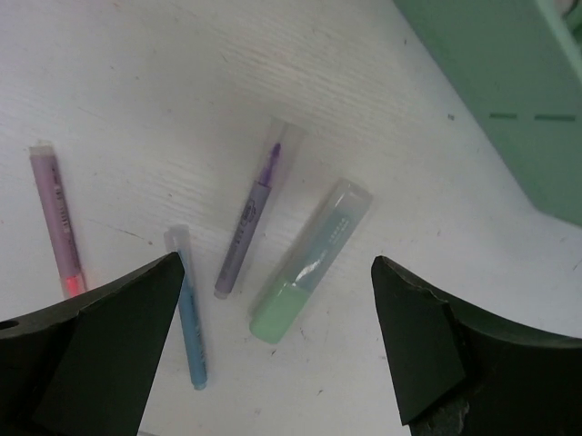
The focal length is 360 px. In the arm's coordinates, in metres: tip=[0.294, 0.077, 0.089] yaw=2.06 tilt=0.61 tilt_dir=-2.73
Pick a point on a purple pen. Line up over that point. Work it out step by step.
Purple pen: pixel (261, 186)
Where the gripper would land: (274, 215)
Gap right in the picture ≈ -0.008 m
Gap up in the picture ≈ 0.018 m
Picture right, in the arm's axes = (cos(yaw), sin(yaw)) = (cos(2.06), sin(2.06)) = (-0.470, 0.883)
Picture up, in the arm's axes = (-sin(yaw), cos(yaw)) = (-0.883, -0.470)
Move = gap right · picture right + gap up · picture up = -0.008 · (-0.470, 0.883) + 0.018 · (-0.883, -0.470) = (-0.012, -0.016) m
New position = tip + move = (0.294, 0.077) + (-0.012, -0.016) = (0.282, 0.061) m
Length of the move = √((-0.012)² + (-0.016)²) = 0.02000 m
Lined up already (within 0.02 m)? 0.02000 ≥ 0.02, so no
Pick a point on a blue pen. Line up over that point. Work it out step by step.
Blue pen: pixel (176, 238)
Where the gripper would land: (274, 215)
Gap right in the picture ≈ -0.063 m
Gap up in the picture ≈ -0.015 m
Picture right, in the arm's axes = (cos(yaw), sin(yaw)) = (cos(2.06), sin(2.06)) = (-0.470, 0.883)
Picture up, in the arm's axes = (-sin(yaw), cos(yaw)) = (-0.883, -0.470)
Move = gap right · picture right + gap up · picture up = -0.063 · (-0.470, 0.883) + (-0.015) · (-0.883, -0.470) = (0.043, -0.049) m
New position = tip + move = (0.294, 0.077) + (0.043, -0.049) = (0.337, 0.028) m
Length of the move = √(0.043² + (-0.049)²) = 0.065 m
Lined up already (within 0.02 m)? 0.065 ≥ 0.02, so no
